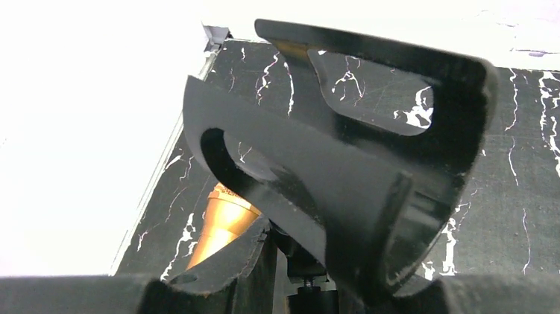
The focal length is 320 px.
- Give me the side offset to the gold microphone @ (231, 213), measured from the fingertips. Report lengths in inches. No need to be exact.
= 2 to the left
